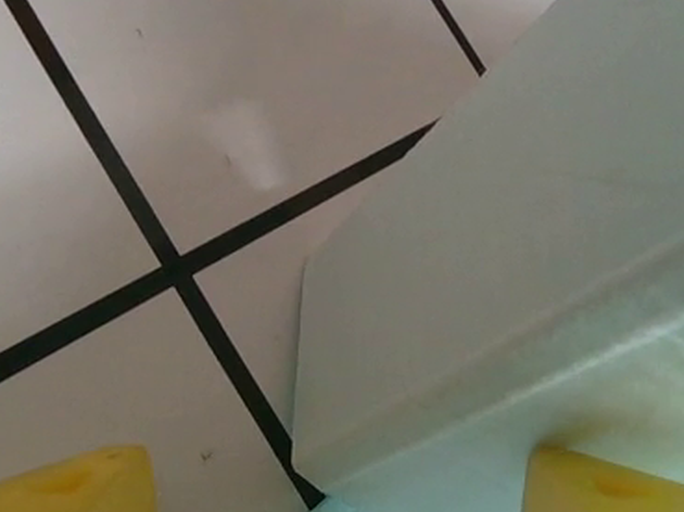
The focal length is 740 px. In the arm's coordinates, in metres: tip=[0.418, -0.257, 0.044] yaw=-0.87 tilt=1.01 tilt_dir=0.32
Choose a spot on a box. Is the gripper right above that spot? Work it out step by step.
Box: at (629, 141)
Spot straight below the gripper: (235, 502)
Gap right in the picture ≈ 0.005 m
Gap up in the picture ≈ 0.028 m
Picture right, in the arm's axes = (cos(yaw), sin(yaw)) = (cos(-0.87), sin(-0.87)) = (0.645, -0.764)
Picture up, in the arm's axes = (-sin(yaw), cos(yaw)) = (0.764, 0.645)
Move = gap right × picture right + gap up × picture up = 0.005 × (0.645, -0.764) + 0.028 × (0.764, 0.645) = (0.025, 0.014) m
Target = tip + move = (0.418, -0.257) + (0.025, 0.014) = (0.443, -0.243) m
Length of the move = √(0.025² + 0.014²) = 0.029 m
Lined up (within 0.02 m)? 0.029 ≥ 0.02, so no
